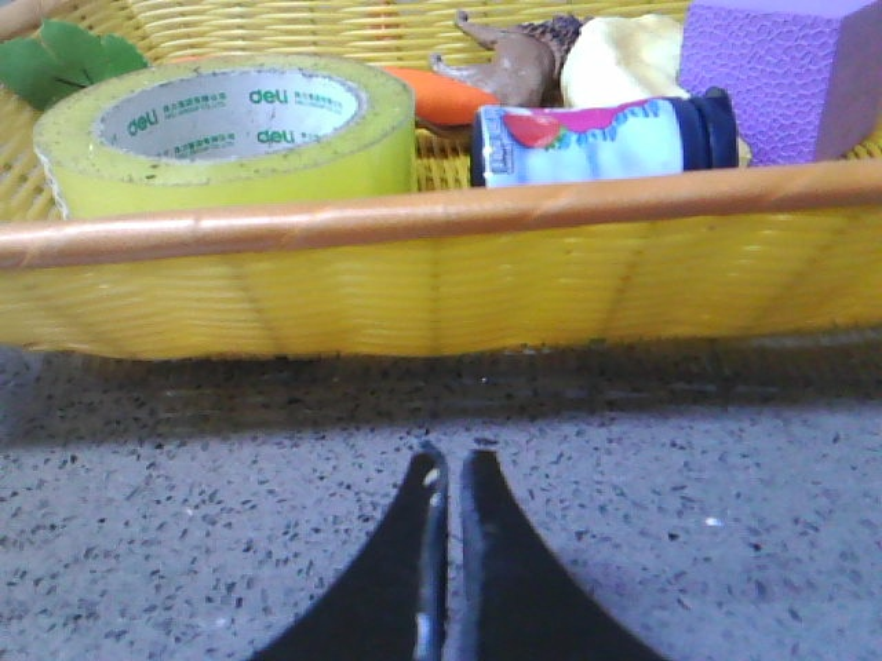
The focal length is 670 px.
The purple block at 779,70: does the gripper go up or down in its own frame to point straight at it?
For pointing at the purple block at 779,70, the required vertical shift in the gripper's own frame is up.

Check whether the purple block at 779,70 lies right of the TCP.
yes

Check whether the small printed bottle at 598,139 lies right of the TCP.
yes

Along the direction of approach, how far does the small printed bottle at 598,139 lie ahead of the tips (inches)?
4.4 in forward.

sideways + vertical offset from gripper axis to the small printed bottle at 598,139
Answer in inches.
It's 1.9 in right and 1.9 in up in the gripper's frame.

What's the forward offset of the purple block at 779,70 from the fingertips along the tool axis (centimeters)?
About 16.4 cm, forward only.

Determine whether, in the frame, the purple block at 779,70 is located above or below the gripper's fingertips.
The purple block at 779,70 appears above the gripper's fingertips in the frame.

